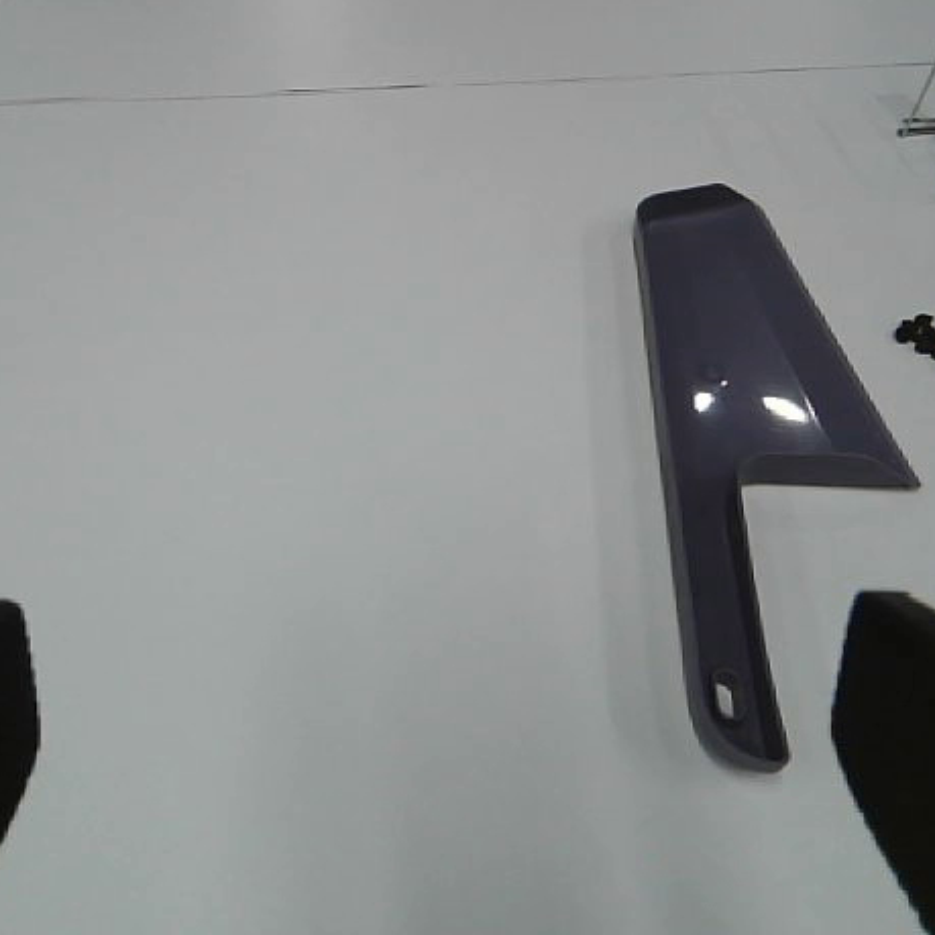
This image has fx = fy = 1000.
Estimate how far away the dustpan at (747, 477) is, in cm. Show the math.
Actual span ≈ 11.4 cm
Endpoints: (662, 488), (904, 459)
Apparent span = √((904 − 662)² + (488 − 459)²) = 244 px
Depth = focal length × actual span / apparent span = 1000 × 11.4 / 244 = 46.7 cm
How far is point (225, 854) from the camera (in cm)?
35.9
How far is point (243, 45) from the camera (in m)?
0.695
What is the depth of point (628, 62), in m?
0.683
